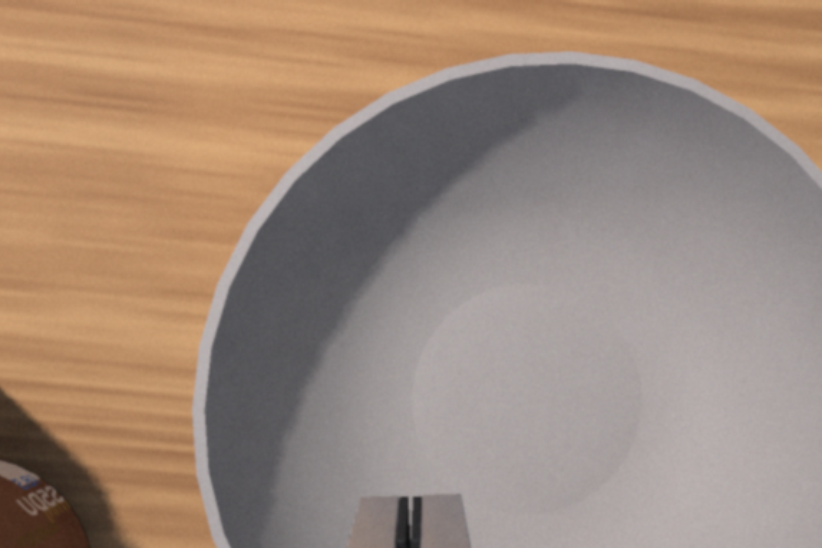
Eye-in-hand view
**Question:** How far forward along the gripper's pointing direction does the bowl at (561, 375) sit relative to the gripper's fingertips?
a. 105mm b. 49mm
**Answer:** a

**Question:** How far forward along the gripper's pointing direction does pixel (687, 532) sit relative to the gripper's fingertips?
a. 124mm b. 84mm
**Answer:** b

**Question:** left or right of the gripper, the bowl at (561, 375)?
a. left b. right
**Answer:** b

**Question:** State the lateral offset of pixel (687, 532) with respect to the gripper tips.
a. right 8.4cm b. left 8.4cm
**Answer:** a

